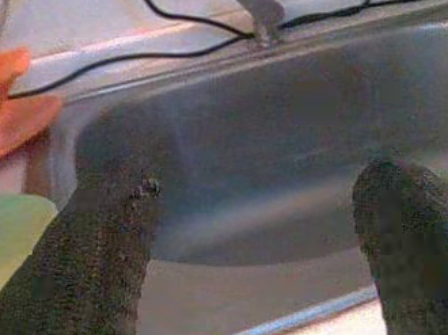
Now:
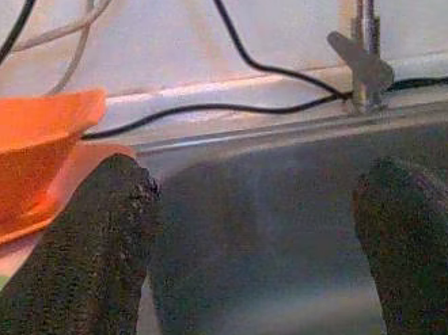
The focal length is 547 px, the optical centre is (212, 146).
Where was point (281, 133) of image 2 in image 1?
[192, 72]
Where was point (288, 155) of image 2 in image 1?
[200, 90]
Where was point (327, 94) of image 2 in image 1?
[233, 35]
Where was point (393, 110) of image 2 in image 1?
[288, 43]
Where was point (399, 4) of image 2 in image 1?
out of view
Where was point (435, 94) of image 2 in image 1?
[326, 26]
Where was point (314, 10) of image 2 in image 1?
out of view
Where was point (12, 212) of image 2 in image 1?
out of view
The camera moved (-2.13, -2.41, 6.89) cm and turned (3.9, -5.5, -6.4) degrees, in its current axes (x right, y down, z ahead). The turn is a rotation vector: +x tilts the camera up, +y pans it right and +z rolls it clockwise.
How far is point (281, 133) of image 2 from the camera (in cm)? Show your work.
In image 1: (192, 72)
Lens distortion: small
Without the rotation = (192, 72) rotated by (-3.9, 5.5, 6.4) degrees = (251, 111)
Parallax in x = 251 - 281 = -30 px
Pixels from centre = 251 - 212 = 39 px
Depth = (focal length * move right - pixels from centre * move ahead) / parallax = (547 * (-2.13) - 39 * 6.89) / (-30) = (-1165.11 - 268.71) / (-30) = -1433.82 / (-30) = 47.8 cm
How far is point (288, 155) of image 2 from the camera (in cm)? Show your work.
In image 1: (200, 90)
Lens distortion: small
Without the rotation = (200, 90) rotated by (-3.9, 5.5, 6.4) degrees = (257, 129)
Parallax in x = 257 - 288 = -31 px
Pixels from centre = 257 - 212 = 45 px
Depth = (focal length * move right - pixels from centre * move ahead) / parallax = (547 * (-2.13) - 45 * 6.89) / (-31) = (-1165.11 - 310.05) / (-31) = -1475.16 / (-31) = 47.6 cm
